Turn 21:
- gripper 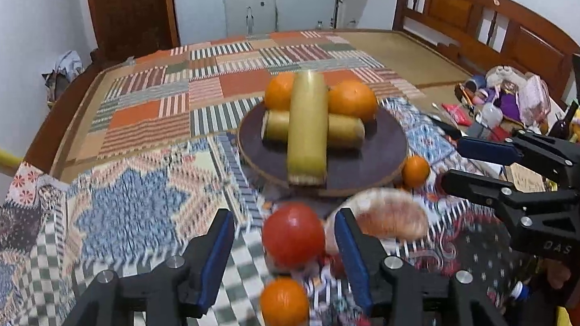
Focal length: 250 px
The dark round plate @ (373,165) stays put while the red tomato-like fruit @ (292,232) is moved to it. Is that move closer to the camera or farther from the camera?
farther
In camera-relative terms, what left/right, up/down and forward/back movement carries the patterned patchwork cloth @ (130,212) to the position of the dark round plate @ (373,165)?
10.2 in to the right; 2.0 in up; 1.3 in forward
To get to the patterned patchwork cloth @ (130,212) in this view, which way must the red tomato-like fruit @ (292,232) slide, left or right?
left
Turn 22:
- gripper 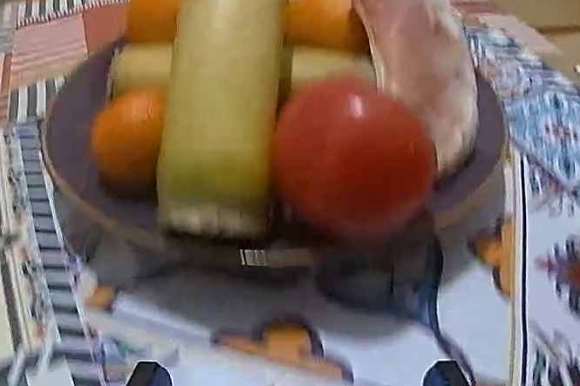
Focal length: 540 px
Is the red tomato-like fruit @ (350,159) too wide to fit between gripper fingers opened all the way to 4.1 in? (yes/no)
no
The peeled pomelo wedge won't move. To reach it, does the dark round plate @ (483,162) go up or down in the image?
up
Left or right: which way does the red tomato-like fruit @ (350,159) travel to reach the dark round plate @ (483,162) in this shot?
right
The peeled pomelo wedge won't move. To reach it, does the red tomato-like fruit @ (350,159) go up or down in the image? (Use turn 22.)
up
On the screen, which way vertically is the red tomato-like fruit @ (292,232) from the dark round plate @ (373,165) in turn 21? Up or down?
down
